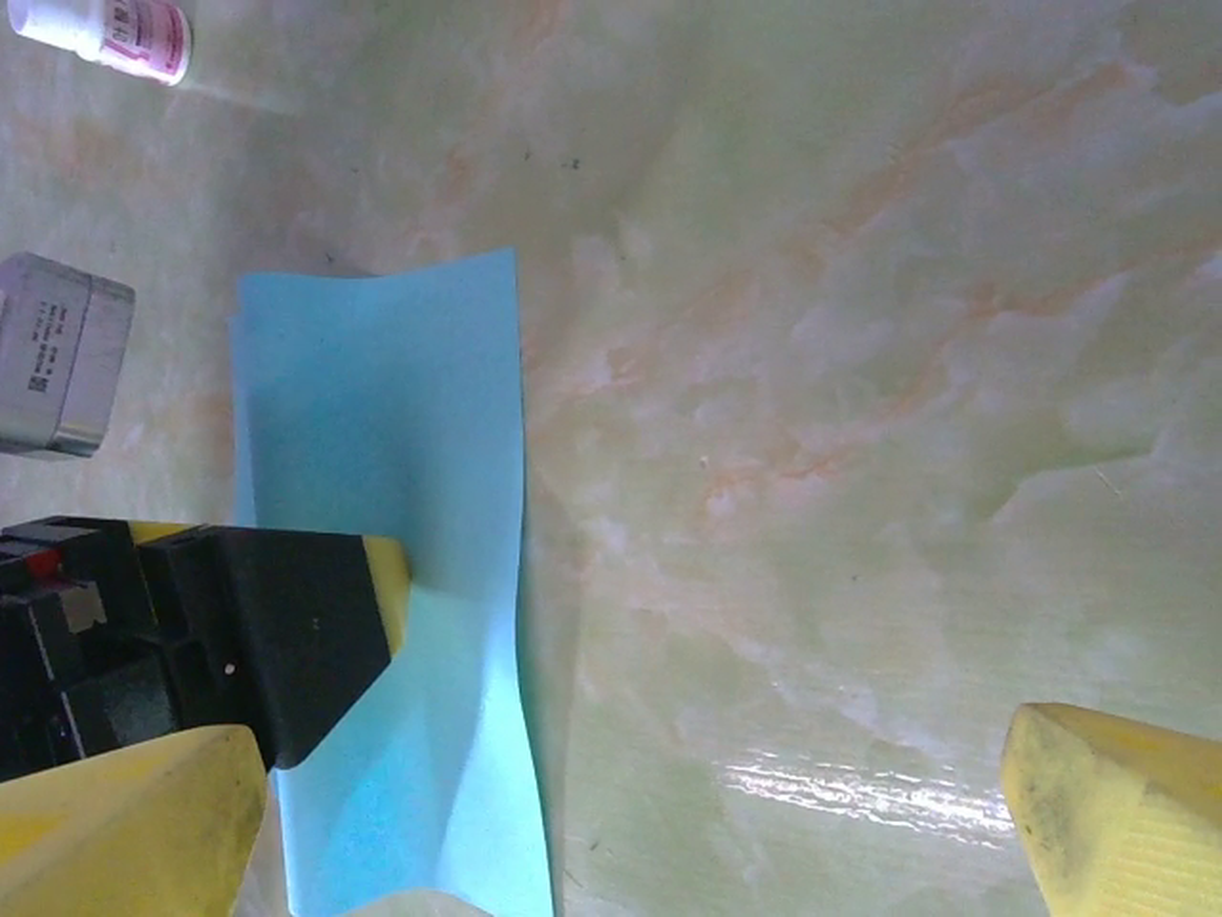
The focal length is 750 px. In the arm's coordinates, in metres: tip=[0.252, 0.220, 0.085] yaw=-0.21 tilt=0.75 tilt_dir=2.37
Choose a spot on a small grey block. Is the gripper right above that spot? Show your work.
Small grey block: at (58, 352)
Where the gripper would land: (853, 617)
Offset right in the image ~ -0.148 m
Offset up in the image ~ 0.060 m
Image right, in the arm's axes = (cos(yaw), sin(yaw)) = (cos(-0.21), sin(-0.21)) = (0.978, -0.208)
Image up, in the arm's axes = (-sin(yaw), cos(yaw)) = (0.208, 0.978)
Move = offset right * image right + offset up * image up = -0.148 * (0.978, -0.208) + 0.060 * (0.208, 0.978) = (-0.132, 0.089) m
Target = tip + move = (0.252, 0.220) + (-0.132, 0.089) = (0.120, 0.309) m
Length of the move = sqrt((-0.132)**2 + 0.089**2) = 0.159 m
Lined up (within 0.02 m)? 0.159 >= 0.02, so no
